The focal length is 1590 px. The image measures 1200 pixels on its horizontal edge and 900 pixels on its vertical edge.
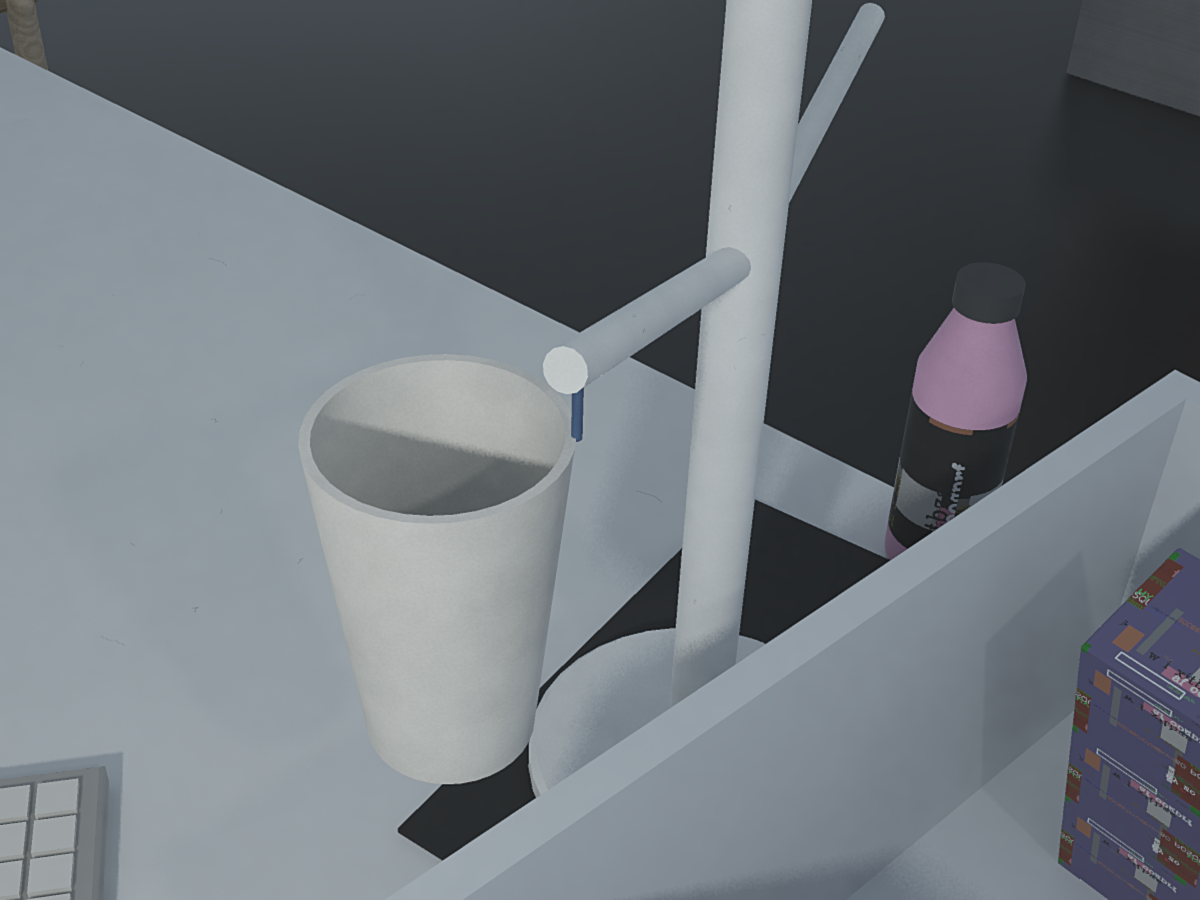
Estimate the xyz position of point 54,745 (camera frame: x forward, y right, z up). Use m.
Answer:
(0.686, -0.236, -0.128)

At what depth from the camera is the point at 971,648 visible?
589mm

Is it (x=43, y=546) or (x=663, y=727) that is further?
(x=43, y=546)

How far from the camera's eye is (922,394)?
728 millimetres

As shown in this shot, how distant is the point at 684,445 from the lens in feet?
2.84

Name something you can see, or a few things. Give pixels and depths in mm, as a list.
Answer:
- cup (442,577): 409 mm

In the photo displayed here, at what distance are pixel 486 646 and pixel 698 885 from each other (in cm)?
14.4

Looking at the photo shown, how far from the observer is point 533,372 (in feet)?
3.00

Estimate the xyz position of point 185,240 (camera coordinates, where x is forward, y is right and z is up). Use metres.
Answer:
(1.018, -0.265, 0.134)

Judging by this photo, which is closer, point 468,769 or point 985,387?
point 468,769

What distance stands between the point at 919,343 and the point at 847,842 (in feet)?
5.47

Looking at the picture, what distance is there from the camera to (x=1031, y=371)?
215.8 centimetres

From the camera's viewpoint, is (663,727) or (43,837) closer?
(663,727)

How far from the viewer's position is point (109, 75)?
2792 mm

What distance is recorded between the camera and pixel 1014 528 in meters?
0.56

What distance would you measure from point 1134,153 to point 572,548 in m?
2.15

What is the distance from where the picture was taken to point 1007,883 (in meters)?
0.64

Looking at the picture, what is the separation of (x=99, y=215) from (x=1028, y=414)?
4.502ft
